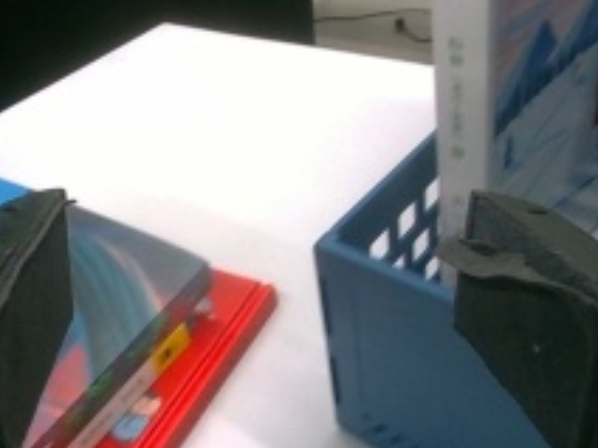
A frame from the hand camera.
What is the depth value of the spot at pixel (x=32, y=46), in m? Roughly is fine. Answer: 1.24 metres.
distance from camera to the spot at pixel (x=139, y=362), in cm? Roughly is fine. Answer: 23 centimetres.
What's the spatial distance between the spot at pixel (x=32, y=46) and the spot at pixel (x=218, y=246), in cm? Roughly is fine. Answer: 113 centimetres.
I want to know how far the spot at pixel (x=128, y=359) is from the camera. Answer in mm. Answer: 221 millimetres.
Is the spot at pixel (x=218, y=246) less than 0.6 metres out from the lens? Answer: Yes.
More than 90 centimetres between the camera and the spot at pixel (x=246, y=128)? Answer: No.
